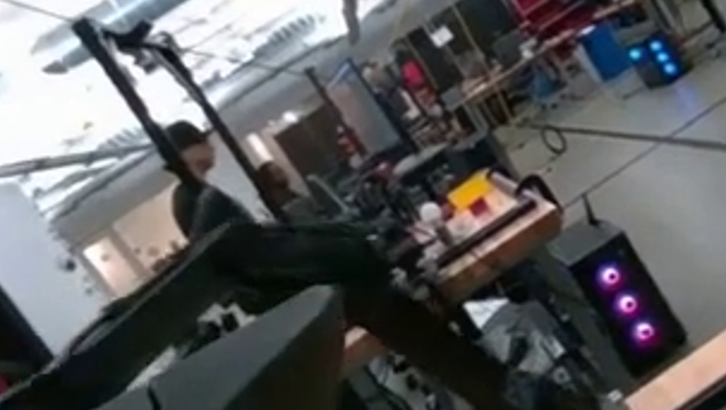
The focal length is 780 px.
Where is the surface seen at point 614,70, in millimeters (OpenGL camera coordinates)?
(1800, 965, -5374)

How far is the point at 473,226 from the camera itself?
7.182 ft

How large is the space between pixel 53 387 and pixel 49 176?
455.2cm

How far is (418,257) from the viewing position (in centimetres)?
208.0

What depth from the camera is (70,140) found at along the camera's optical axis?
16.132 feet

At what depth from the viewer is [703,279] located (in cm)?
282.8

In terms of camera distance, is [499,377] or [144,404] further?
[499,377]

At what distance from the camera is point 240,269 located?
0.592 meters

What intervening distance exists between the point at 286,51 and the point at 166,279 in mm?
4734

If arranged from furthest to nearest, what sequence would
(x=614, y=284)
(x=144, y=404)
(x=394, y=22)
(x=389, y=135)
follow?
(x=394, y=22) → (x=389, y=135) → (x=614, y=284) → (x=144, y=404)

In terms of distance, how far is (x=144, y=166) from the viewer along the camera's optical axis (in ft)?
15.807

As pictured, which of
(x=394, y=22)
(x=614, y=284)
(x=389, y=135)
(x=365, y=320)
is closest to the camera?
(x=365, y=320)

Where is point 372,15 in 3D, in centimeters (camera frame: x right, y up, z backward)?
(7.4, 125.1, -517.3)

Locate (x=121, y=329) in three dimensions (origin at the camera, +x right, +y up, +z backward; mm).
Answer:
(-150, -78, -524)

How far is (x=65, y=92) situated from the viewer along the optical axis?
4801 mm

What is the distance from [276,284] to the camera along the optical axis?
0.615 m

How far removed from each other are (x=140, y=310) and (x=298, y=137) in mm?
4517

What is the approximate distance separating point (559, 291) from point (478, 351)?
1.914 metres

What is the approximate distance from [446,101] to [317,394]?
5.348 m

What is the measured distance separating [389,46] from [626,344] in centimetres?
319.8

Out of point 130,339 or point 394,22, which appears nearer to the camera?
point 130,339

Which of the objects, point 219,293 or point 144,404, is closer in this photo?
point 144,404

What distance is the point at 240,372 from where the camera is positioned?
80mm
